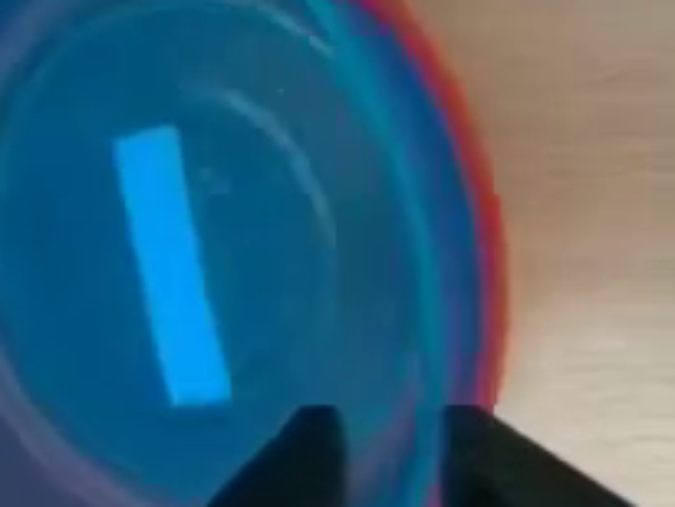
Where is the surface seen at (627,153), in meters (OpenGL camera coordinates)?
(0.045, 0.016, -0.168)

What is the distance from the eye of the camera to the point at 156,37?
0.170 metres

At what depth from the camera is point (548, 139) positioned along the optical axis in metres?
0.172

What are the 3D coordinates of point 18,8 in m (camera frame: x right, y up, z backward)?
(-0.051, 0.039, -0.167)

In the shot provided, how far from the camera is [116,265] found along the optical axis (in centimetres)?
18.1

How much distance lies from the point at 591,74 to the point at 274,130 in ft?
0.164

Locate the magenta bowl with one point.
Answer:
[492, 274]

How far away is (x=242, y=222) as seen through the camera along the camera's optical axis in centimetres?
17.4

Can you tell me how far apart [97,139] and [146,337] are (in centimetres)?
3.4

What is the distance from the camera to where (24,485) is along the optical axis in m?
0.176

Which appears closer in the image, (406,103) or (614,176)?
(406,103)

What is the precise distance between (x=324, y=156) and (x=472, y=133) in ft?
0.077

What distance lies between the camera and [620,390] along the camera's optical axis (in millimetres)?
176

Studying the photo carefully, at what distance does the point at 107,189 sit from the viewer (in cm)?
17.9

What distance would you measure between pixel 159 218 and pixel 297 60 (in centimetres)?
3.6

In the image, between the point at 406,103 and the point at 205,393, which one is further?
the point at 205,393

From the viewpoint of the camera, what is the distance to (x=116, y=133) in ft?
0.579
